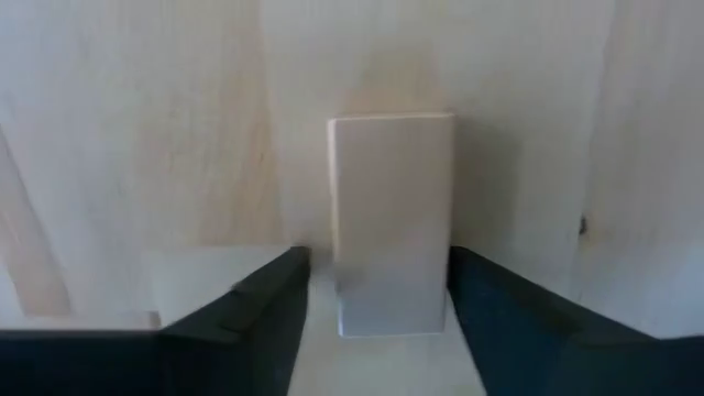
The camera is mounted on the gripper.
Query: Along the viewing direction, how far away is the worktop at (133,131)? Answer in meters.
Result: 0.093 m.
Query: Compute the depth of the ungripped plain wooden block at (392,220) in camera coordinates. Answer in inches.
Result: 3.5 in.
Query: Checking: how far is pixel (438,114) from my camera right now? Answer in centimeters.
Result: 8.4 cm.
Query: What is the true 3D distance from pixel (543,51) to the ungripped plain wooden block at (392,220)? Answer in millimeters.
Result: 56 mm.
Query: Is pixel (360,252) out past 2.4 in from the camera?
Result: Yes.
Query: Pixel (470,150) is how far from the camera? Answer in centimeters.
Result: 9.4 cm.
